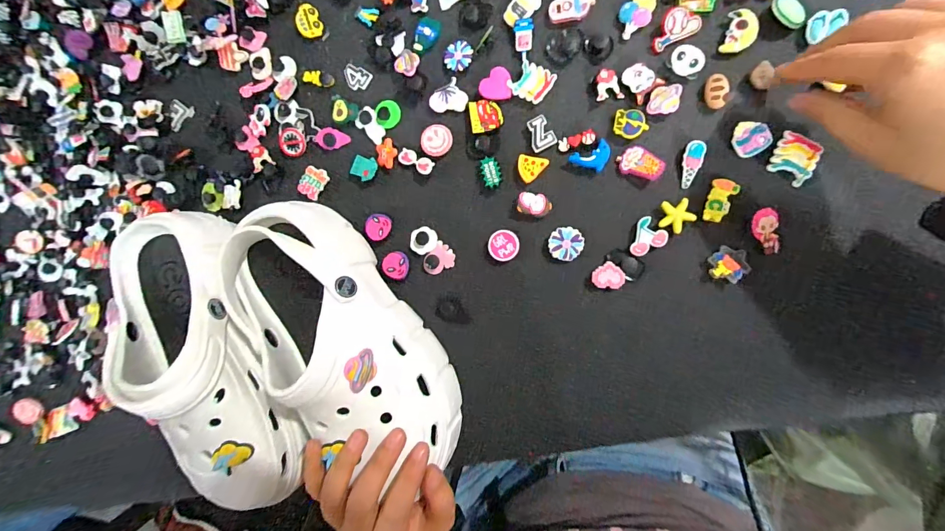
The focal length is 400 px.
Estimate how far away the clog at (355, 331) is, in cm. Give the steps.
Endpoints: (254, 209), (444, 468)
Physical size: about 22.7 cm
Size in the image = sqrt((444 - 254)^2 + (468 - 209)^2) = 321 px
Depth = focal length * physical size / size in the image = 400 * 22.7 / 321 = 28.3 cm
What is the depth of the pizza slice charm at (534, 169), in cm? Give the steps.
Endpoints: (517, 162), (549, 162)
Physical size: about 2.6 cm
Size in the image = 549 - 517 = 32 px
Depth = focal length * physical size / size in the image = 400 * 2.6 / 32 = 32.5 cm
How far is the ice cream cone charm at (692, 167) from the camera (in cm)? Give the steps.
Endpoints: (698, 139), (683, 189)
Physical size: about 3.9 cm
Size in the image = sqrt((698 - 683)^2 + (189 - 139)^2) = 52 px
Depth = focal length * physical size / size in the image = 400 * 3.9 / 52 = 30.0 cm
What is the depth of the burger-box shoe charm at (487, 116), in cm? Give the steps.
Endpoints: (468, 116), (503, 117)
Physical size: about 2.9 cm
Size in the image = sqrt((503 - 468)^2 + (117 - 116)^2) = 35 px
Depth = focal length * physical size / size in the image = 400 * 2.9 / 35 = 33.1 cm
